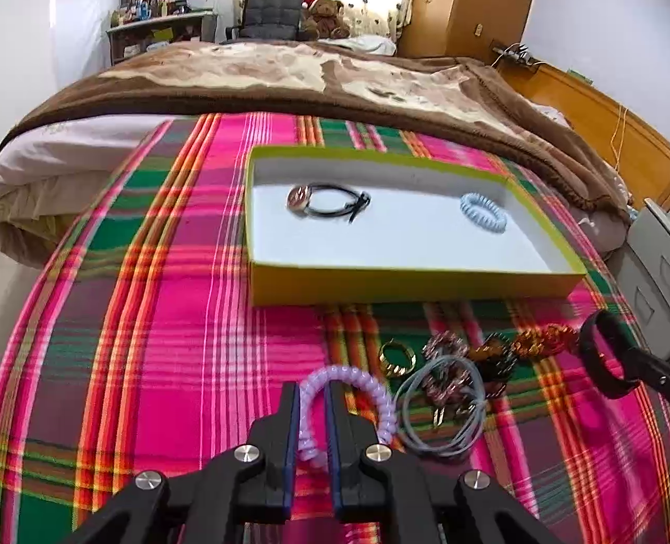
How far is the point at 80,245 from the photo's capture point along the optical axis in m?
0.18

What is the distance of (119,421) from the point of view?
0.11 m

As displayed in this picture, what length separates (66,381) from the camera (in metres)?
0.12

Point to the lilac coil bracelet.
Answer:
[352, 408]

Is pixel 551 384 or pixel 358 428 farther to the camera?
pixel 551 384

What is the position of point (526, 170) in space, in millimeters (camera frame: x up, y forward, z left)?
(177, 449, -319)

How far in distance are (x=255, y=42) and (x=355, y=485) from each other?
2.01 m

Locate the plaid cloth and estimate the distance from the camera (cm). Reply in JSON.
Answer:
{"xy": [190, 273], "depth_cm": 18.4}

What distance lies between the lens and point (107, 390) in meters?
0.12

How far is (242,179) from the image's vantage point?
26.8cm

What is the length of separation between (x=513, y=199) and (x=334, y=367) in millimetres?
288

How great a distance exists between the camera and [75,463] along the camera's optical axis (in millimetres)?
91

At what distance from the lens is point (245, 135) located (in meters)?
0.34

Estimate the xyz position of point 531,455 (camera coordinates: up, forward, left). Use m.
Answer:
(-0.101, 0.138, -0.118)

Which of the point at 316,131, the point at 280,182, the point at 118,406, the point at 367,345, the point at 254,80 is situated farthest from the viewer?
the point at 254,80

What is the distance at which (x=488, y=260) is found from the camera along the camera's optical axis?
0.817 feet

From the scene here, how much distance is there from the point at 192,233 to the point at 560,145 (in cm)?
113.3

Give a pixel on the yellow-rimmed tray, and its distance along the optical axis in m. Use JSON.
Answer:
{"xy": [415, 286], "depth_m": 0.184}

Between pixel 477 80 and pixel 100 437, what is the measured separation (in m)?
1.83

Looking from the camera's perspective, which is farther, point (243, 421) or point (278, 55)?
point (278, 55)
